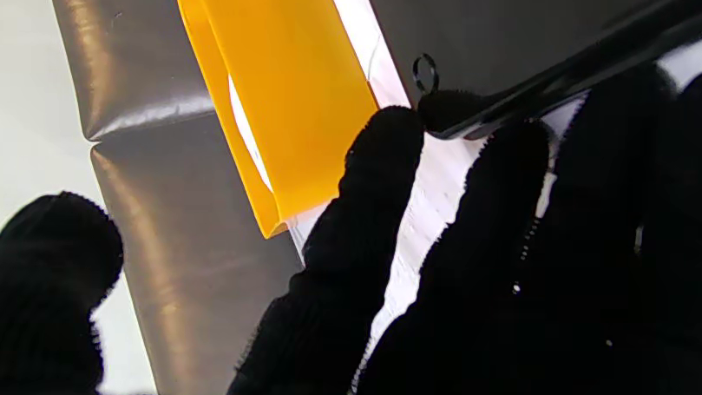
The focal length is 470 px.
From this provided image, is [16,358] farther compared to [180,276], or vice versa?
[180,276]

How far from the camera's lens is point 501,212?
12.8 centimetres

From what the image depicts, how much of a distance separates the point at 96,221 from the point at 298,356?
0.177 ft

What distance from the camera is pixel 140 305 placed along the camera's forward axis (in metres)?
0.531

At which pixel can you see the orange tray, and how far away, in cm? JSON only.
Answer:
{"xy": [274, 69], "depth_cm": 20.6}

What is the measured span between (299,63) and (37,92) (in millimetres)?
496

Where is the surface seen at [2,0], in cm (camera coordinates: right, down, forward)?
(-42.6, -24.1, 58.1)

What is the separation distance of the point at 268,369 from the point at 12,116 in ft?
1.913

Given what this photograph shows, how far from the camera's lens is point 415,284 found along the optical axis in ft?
0.845

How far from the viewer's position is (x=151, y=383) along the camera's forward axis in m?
0.520

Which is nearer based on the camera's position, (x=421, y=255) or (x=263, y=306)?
(x=421, y=255)

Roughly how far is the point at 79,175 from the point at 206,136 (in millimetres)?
147

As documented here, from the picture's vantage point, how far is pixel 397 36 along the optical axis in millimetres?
185

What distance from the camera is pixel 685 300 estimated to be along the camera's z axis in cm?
8.4

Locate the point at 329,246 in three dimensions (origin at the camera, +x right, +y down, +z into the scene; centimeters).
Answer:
(-0.5, 1.3, 12.6)

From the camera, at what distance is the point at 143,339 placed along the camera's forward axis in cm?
52.6

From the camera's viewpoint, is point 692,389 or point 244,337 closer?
point 692,389

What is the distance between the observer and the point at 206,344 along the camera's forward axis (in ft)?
1.769
